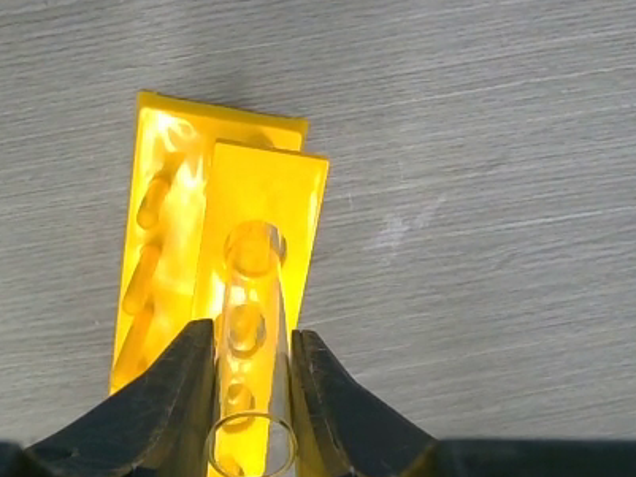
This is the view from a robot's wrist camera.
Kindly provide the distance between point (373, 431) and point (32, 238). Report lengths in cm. Around 25.6 centimetres, point to point.
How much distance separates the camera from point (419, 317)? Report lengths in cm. Looks like 32.8 centimetres.
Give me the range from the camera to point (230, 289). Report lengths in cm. I'd say 20.1 centimetres.
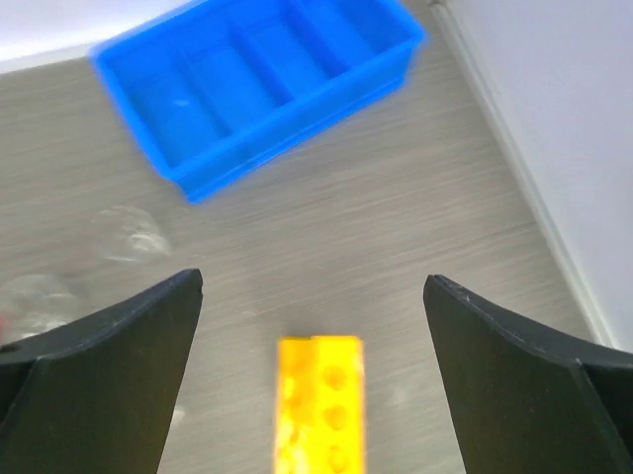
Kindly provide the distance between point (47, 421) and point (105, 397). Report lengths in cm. Around 1.8 centimetres, point to point.
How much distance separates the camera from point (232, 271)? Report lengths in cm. Looks like 44.0 centimetres.
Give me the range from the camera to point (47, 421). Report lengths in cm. I'd say 6.7 centimetres.
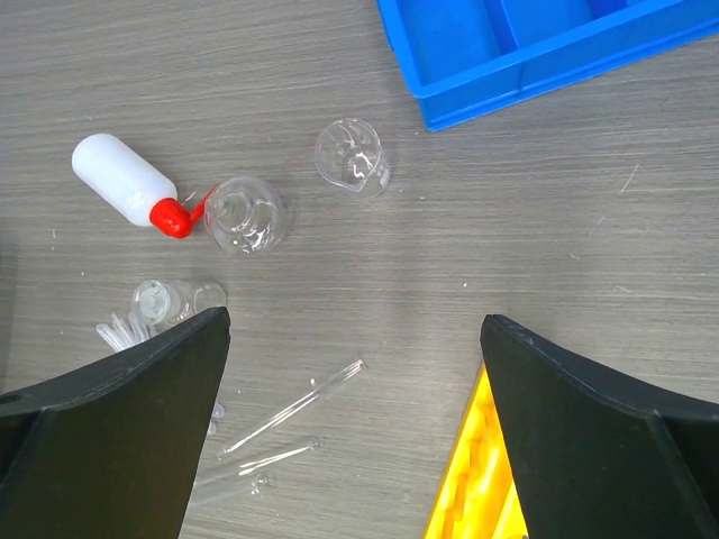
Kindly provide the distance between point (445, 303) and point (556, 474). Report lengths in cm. Around 31.4 centimetres, point to point.
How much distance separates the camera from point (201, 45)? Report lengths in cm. Looks like 49.2 centimetres.
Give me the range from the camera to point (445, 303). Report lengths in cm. I'd say 40.4 centimetres.
